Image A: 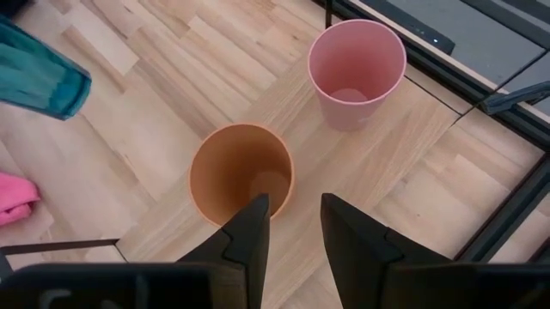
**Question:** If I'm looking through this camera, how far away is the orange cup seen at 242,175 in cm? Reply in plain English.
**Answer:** Roughly 30.7cm from the viewpoint.

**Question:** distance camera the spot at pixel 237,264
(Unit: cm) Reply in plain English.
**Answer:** About 5.6cm.

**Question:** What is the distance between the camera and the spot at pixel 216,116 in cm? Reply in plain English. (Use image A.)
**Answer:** It's 41.9cm away.

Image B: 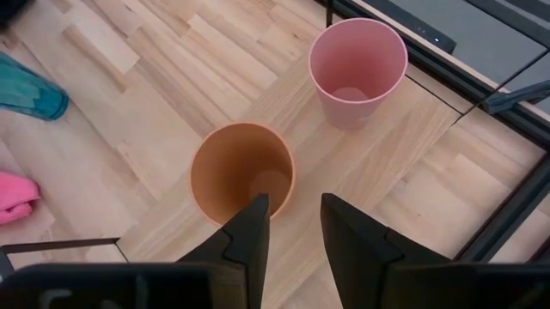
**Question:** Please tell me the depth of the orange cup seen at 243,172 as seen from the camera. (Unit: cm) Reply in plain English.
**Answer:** That's 30.6cm.

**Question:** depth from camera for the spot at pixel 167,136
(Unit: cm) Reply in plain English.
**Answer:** Estimated at 42.5cm.

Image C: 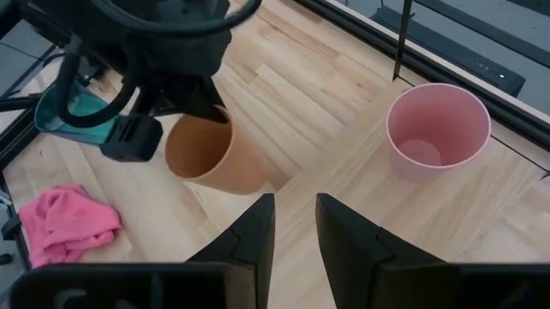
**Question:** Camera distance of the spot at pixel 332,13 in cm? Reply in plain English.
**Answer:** Approximately 49.2cm.

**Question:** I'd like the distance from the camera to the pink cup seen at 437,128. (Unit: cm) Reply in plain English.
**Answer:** 30.6cm from the camera.

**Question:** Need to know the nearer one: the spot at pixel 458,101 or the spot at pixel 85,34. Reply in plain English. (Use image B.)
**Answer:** The nearer one is the spot at pixel 458,101.

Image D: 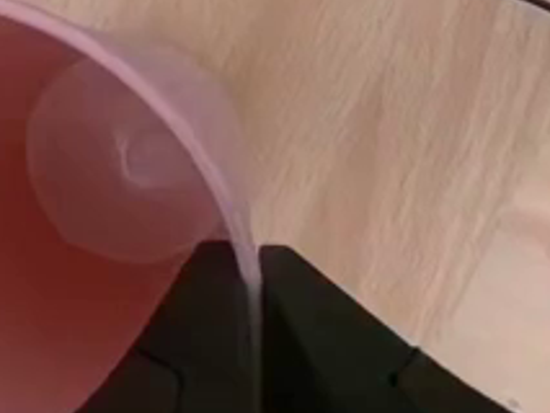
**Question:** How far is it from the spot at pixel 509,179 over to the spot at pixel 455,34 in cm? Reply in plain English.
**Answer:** ~3.9cm

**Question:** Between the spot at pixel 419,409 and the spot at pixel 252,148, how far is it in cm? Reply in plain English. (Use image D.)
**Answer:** About 15.1cm.

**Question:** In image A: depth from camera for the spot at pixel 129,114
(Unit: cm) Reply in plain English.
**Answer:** Roughly 44.8cm from the viewpoint.

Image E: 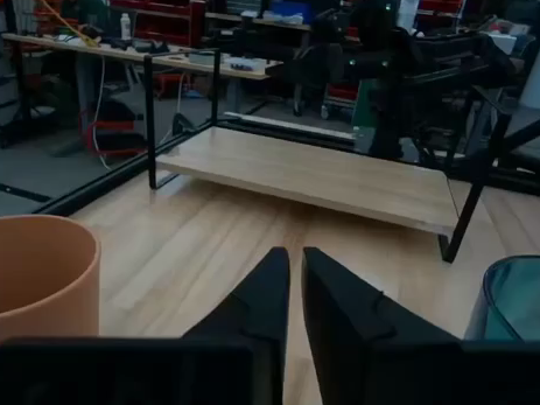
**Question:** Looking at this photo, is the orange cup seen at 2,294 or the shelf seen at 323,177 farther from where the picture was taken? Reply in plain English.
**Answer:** It's the shelf.

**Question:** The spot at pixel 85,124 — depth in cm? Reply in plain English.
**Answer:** It's 275.0cm away.

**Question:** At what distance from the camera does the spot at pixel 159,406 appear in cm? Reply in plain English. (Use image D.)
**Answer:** Its depth is about 6.5cm.

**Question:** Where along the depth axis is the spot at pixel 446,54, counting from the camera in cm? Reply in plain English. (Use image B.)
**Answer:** 36.9cm.

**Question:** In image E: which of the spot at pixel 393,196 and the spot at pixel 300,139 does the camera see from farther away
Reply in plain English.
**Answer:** Farther: the spot at pixel 300,139

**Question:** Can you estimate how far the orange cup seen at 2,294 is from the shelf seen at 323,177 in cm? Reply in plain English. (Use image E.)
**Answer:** About 39.9cm apart.

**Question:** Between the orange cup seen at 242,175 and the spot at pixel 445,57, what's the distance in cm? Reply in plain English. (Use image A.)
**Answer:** Around 31.3cm.

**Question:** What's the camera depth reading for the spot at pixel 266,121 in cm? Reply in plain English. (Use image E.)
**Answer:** Somewhere near 88.1cm.

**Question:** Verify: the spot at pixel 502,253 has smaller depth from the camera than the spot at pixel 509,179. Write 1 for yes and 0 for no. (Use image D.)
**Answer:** 0

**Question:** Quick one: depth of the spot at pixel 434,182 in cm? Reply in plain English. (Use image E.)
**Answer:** The depth is 55.9cm.

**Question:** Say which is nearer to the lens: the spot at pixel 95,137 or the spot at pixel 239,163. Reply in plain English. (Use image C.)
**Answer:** The spot at pixel 239,163 is closer to the camera.

